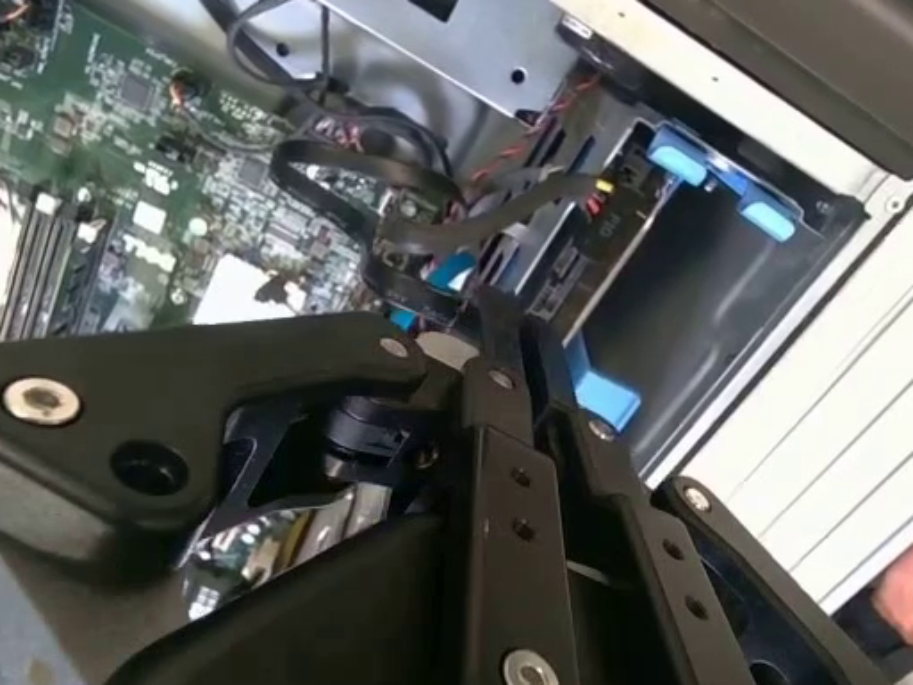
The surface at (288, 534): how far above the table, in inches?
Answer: 1.0
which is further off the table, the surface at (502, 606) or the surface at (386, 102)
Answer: surface at (502, 606)
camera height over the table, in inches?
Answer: 13.6
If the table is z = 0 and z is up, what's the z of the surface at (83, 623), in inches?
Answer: 11.9
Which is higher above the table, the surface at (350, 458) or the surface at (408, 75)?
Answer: surface at (350, 458)
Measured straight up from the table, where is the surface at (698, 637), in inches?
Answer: 11.5
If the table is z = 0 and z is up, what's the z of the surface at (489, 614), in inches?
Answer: 11.7
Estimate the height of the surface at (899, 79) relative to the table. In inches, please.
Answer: 6.4
